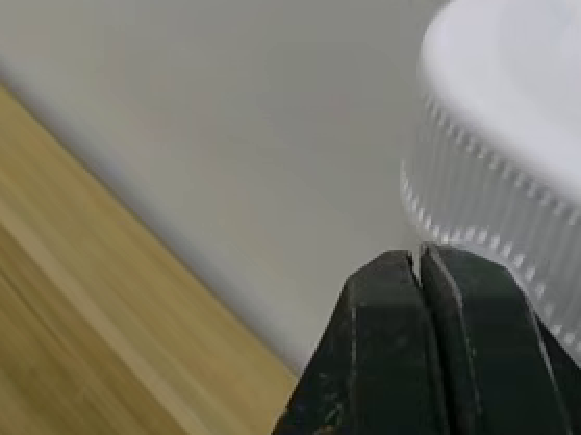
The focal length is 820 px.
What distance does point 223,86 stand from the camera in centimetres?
32.7

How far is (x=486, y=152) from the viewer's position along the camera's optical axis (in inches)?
3.56

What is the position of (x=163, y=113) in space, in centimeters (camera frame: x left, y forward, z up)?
(5.8, 37.8, 4.7)

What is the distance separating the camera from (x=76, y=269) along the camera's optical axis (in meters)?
0.40

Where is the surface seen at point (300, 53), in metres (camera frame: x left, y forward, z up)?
(-0.004, 0.275, 0.055)

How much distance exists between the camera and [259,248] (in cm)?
36.6

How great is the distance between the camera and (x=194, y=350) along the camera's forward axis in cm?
37.4

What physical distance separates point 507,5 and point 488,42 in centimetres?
1.3

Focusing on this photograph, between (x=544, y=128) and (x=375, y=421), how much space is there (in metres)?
0.04

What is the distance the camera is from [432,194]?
99 millimetres

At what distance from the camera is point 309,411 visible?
68mm

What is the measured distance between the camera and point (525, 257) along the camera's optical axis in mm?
89

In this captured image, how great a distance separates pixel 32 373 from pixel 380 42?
0.21 metres

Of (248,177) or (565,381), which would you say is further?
(248,177)

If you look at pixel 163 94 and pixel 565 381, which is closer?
pixel 565 381

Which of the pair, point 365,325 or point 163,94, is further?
point 163,94

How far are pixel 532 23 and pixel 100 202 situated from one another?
13.93 inches

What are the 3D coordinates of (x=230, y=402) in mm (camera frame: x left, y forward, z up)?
(26, 358, -80)

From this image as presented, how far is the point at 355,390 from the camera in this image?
6.8cm

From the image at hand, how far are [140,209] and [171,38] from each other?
0.13 metres

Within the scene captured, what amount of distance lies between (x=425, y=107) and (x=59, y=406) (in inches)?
11.31
